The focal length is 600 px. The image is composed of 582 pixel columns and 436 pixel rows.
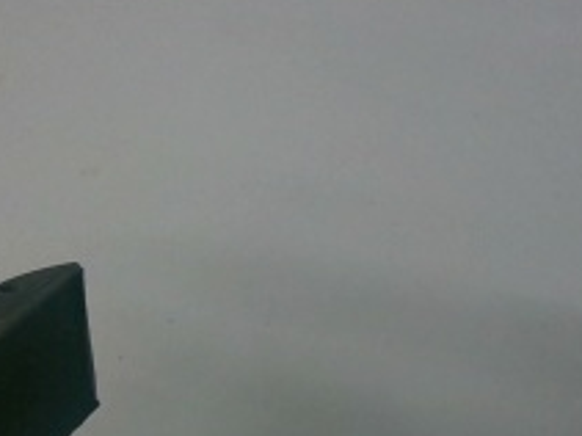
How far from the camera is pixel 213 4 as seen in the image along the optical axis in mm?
225

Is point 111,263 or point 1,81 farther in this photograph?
point 1,81

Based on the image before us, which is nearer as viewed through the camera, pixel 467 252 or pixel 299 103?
pixel 467 252

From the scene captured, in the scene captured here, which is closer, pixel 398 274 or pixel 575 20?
pixel 398 274

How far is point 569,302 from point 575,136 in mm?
57

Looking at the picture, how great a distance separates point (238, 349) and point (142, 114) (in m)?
0.089

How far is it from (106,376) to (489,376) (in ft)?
0.285

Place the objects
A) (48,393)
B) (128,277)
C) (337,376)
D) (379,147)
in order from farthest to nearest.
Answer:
(379,147) → (128,277) → (337,376) → (48,393)

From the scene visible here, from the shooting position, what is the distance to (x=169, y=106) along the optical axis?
193 millimetres

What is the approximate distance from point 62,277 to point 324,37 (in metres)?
0.148

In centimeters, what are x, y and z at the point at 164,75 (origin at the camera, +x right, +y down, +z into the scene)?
(-4.1, -4.7, 20.2)

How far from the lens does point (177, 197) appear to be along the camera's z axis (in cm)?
17.0

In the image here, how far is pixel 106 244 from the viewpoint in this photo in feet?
0.531

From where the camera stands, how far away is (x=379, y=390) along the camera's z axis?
0.427 feet

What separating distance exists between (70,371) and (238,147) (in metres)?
0.104

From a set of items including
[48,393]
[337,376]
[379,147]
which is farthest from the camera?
[379,147]

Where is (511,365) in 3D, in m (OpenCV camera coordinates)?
(0.050, 0.033, 0.131)

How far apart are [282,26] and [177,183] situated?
0.077m

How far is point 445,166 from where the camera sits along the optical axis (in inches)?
6.65

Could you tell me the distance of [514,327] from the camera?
13.7cm

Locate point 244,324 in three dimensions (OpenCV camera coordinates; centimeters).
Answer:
(-1.1, 2.5, 14.4)

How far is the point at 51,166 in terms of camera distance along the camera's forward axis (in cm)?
18.1

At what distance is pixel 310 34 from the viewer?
0.211 m
